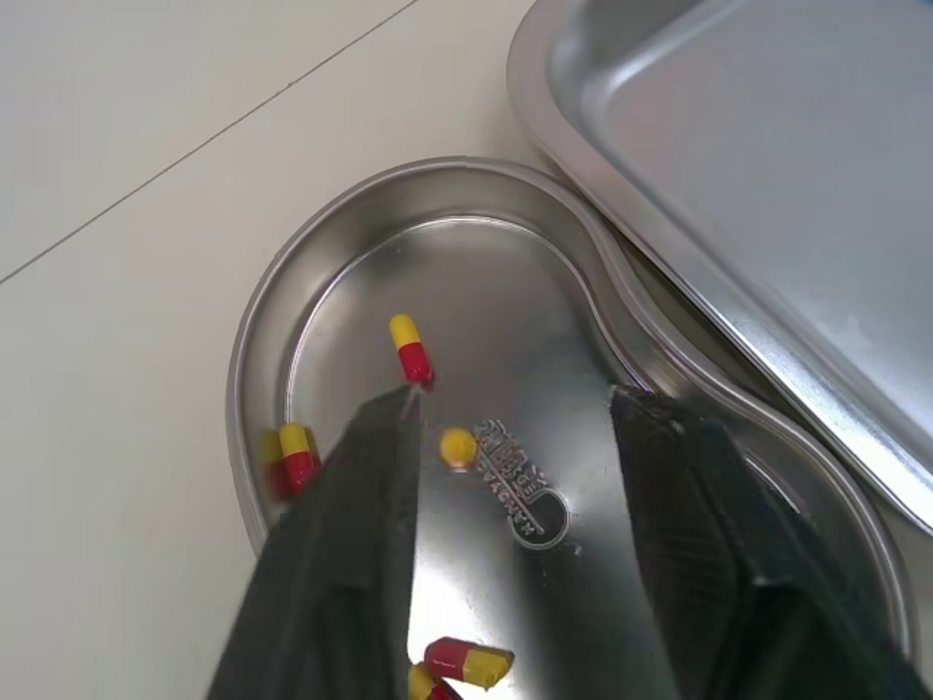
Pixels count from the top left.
### How far should the jaws open to grab the loose capsule near (459, 448)? (Unit: meters)
0.01 m

### What is the depth value of the loose capsule near (459, 448)? (Unit: meters)
0.16 m

